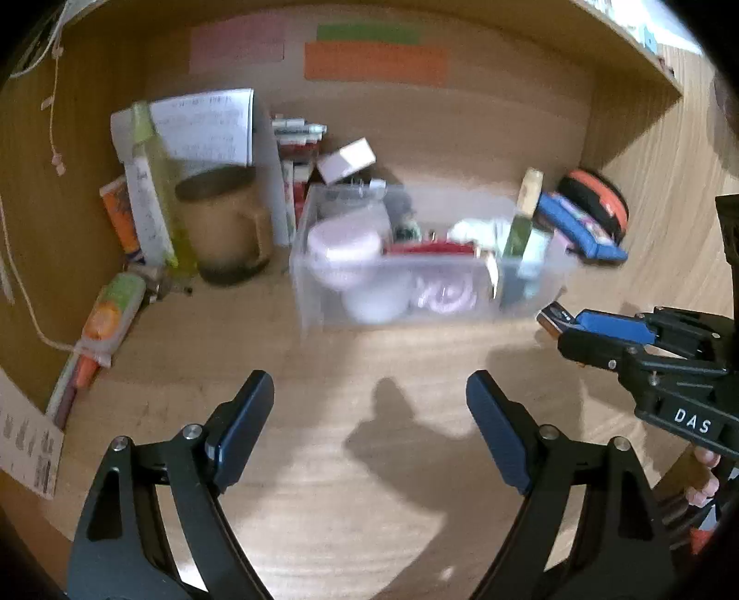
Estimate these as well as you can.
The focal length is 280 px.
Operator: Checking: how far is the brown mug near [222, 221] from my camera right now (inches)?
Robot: ~9.0 inches
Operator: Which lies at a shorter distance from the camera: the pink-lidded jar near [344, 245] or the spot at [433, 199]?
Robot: The pink-lidded jar near [344, 245]
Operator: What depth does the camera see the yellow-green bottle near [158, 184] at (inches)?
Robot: ~8.3 inches
